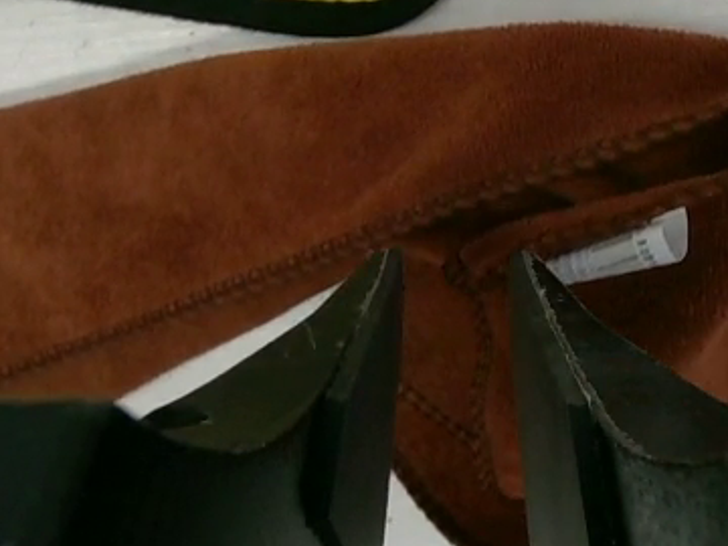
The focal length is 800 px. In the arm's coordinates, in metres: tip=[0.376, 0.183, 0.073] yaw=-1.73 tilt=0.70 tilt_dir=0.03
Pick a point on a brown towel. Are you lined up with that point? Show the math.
Brown towel: at (73, 243)
Spot straight below the gripper: (471, 240)
Offset right in the picture ≈ -0.105 m
Offset up in the picture ≈ -0.009 m
Picture right, in the arm's axes = (cos(yaw), sin(yaw)) = (cos(-1.73), sin(-1.73)) = (-0.159, -0.987)
Picture up, in the arm's axes = (-sin(yaw), cos(yaw)) = (0.987, -0.159)
Move = offset right × picture right + offset up × picture up = -0.105 × (-0.159, -0.987) + (-0.009) × (0.987, -0.159) = (0.008, 0.105) m
Goal = tip + move = (0.376, 0.183) + (0.008, 0.105) = (0.384, 0.288) m
Length of the move = √(0.008² + 0.105²) = 0.105 m
Lined up (within 0.02 m)? 0.105 ≥ 0.02, so no
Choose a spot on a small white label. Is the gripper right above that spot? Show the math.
Small white label: at (654, 245)
Spot straight below the gripper: (471, 240)
Offset right in the picture ≈ 0.037 m
Offset up in the picture ≈ 0.006 m
Picture right, in the arm's axes = (cos(yaw), sin(yaw)) = (cos(-1.73), sin(-1.73)) = (-0.159, -0.987)
Picture up, in the arm's axes = (-sin(yaw), cos(yaw)) = (0.987, -0.159)
Move = offset right × picture right + offset up × picture up = 0.037 × (-0.159, -0.987) + 0.006 × (0.987, -0.159) = (0.000, -0.037) m
Goal = tip + move = (0.376, 0.183) + (0.000, -0.037) = (0.376, 0.146) m
Length of the move = √(0.000² + (-0.037)²) = 0.037 m
Lined up (within 0.02 m)? 0.037 ≥ 0.02, so no
